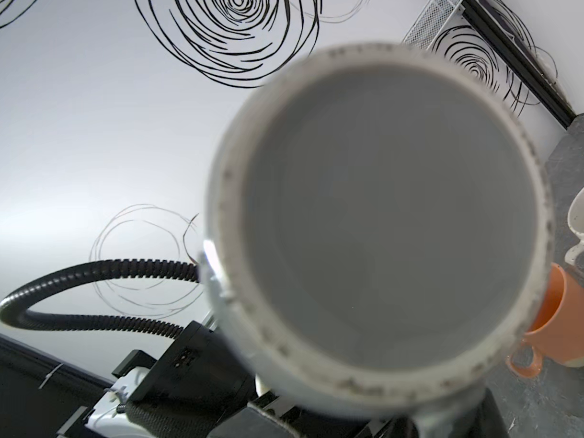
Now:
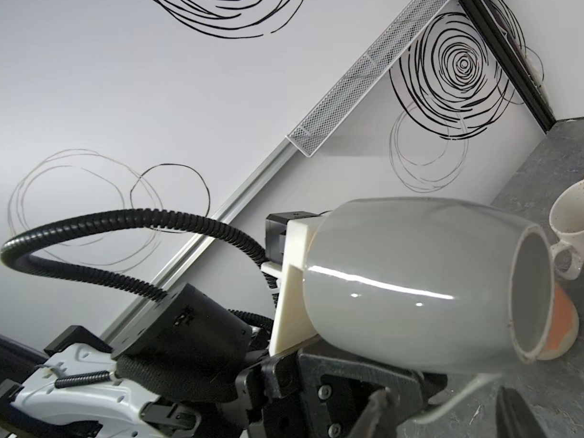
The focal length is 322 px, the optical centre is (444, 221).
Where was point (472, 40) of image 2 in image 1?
[480, 50]
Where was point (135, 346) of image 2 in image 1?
moved
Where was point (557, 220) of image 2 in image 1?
[576, 220]
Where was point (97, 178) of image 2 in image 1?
[155, 227]
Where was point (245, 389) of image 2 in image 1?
moved
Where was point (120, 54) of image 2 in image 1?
[165, 116]
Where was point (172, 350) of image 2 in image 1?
moved
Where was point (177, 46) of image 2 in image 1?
[212, 102]
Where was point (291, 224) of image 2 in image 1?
moved
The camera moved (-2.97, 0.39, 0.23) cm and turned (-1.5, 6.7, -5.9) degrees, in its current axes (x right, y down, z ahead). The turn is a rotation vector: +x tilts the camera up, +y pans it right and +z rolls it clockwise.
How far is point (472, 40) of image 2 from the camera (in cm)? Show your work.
Match in image 1: (480, 50)
Lens distortion: small, but non-square pixels can throw off triangulation
Depth: about 74.8 cm
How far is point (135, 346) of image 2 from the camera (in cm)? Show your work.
Match in image 1: it moved, so can't triangulate
Depth: about 18.9 cm
